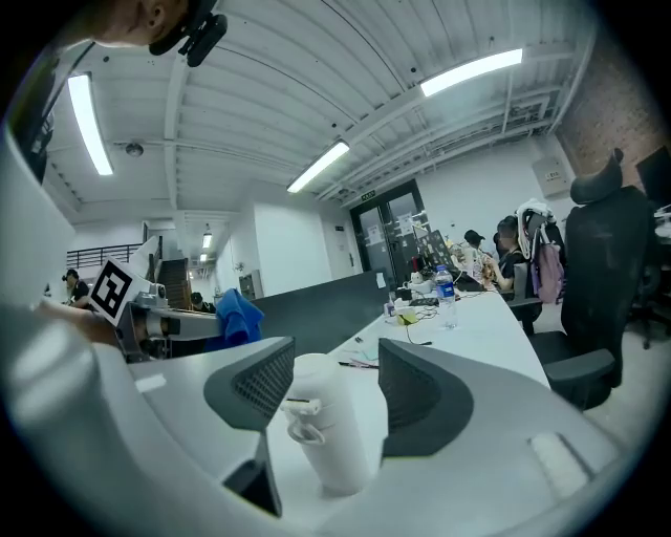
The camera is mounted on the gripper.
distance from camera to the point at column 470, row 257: 60.9in.
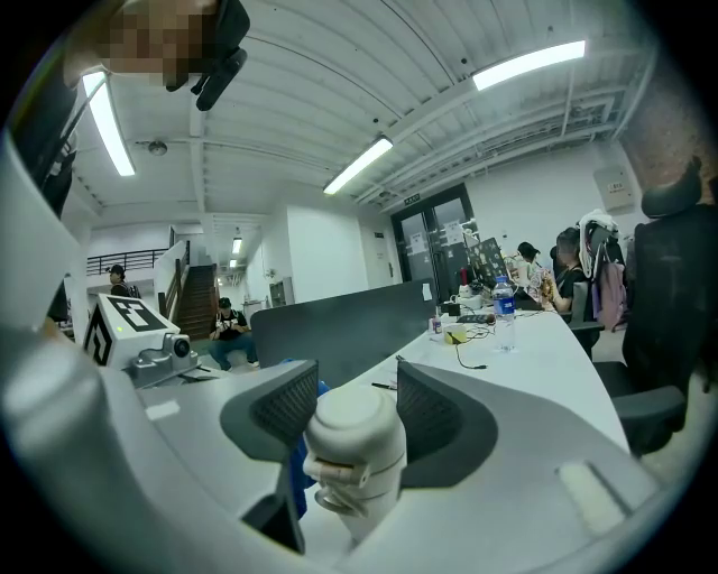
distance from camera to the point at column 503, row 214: 93.6in.
